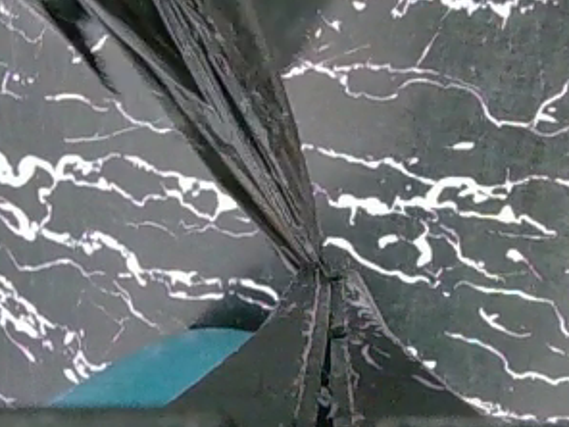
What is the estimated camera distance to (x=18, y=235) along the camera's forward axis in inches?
22.09

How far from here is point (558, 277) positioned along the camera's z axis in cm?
35.6

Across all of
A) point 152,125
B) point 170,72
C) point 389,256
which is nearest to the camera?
point 170,72

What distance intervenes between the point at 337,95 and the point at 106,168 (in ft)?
0.587

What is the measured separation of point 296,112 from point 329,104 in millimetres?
21

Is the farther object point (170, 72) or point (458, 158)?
point (458, 158)

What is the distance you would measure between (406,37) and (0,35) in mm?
287

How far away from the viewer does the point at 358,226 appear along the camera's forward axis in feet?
1.330

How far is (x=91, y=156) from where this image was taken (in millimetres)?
495

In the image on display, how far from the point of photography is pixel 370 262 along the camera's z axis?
1.344 feet

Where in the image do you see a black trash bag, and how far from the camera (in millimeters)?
(154, 43), 150 millimeters

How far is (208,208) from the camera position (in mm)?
457

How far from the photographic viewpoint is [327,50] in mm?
381

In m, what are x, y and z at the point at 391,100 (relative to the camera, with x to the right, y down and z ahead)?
(0.054, -0.056, 0.371)

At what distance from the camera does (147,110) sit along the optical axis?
45.7cm

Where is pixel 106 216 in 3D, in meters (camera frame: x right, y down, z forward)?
(-0.117, 0.001, 0.506)

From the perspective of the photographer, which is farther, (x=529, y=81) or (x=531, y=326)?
(x=531, y=326)

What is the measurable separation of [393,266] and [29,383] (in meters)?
0.352
